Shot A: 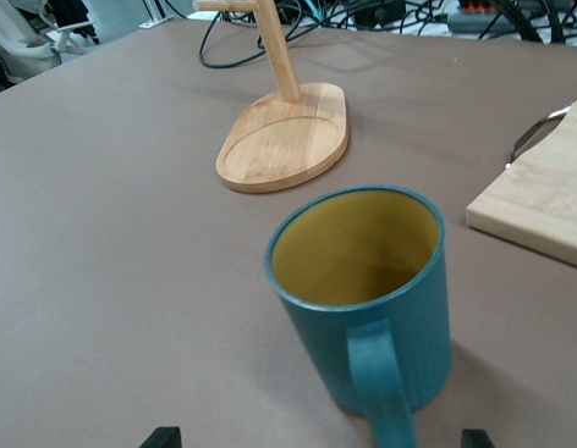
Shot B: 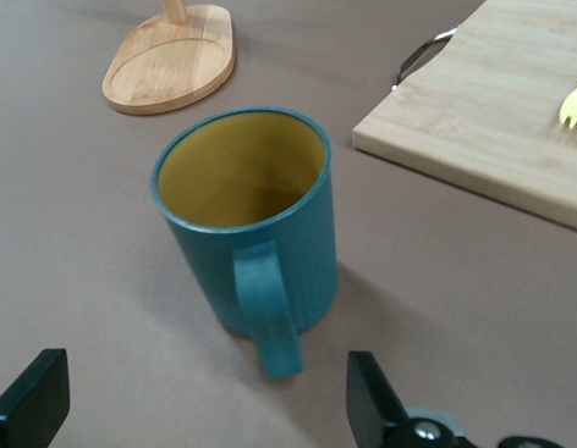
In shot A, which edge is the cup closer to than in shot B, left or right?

Right

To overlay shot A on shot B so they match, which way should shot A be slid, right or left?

Left

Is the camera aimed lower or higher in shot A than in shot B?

Higher

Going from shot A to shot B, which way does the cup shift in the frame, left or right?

Left

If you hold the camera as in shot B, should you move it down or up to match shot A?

Up

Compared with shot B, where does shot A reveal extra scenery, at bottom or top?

Top

